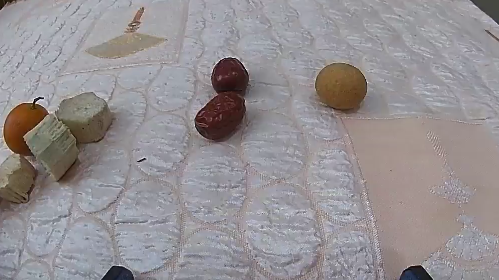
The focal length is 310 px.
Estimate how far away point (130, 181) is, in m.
0.140
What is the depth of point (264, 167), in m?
0.144
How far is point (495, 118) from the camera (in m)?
0.166
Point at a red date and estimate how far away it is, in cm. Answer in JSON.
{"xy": [222, 115], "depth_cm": 14.8}
